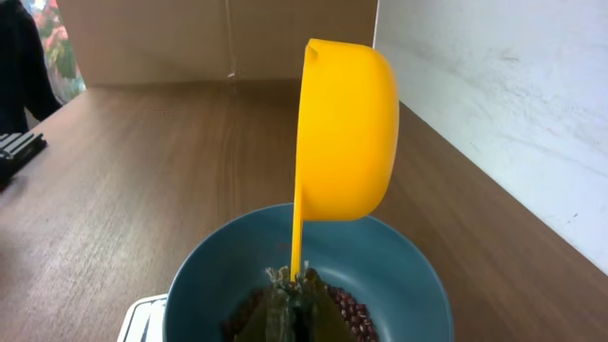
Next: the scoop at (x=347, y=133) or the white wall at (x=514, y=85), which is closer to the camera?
scoop
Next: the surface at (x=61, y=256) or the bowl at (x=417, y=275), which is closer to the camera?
bowl at (x=417, y=275)
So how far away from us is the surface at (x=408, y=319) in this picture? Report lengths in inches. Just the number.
8.2
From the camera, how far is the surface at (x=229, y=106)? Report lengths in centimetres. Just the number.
72.6
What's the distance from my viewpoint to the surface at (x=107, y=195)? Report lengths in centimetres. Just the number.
43.3
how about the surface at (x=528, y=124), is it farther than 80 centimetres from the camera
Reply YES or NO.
NO
